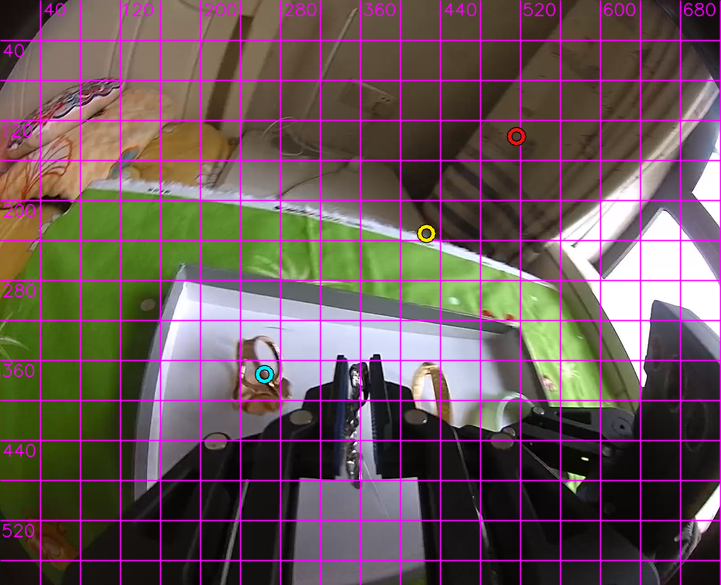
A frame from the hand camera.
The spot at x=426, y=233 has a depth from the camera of 69.7cm.
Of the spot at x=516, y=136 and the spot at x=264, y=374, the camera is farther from the spot at x=516, y=136.
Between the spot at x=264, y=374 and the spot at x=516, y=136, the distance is 77.1cm.
